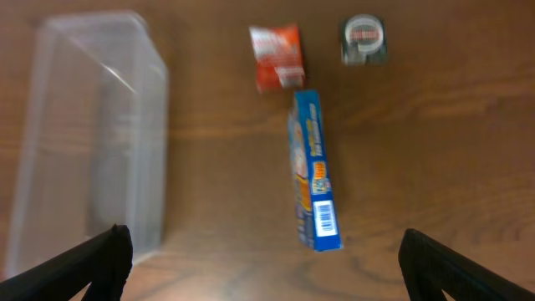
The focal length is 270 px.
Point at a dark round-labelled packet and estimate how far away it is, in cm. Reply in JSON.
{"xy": [363, 37], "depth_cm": 39.3}
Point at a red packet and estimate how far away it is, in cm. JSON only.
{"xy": [276, 41], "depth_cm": 39.0}
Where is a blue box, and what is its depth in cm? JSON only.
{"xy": [320, 237], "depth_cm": 26.6}
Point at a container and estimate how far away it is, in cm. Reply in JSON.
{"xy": [92, 179], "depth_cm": 39.6}
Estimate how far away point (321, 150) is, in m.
0.28
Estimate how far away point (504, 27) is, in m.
0.41
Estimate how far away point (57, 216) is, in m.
0.39
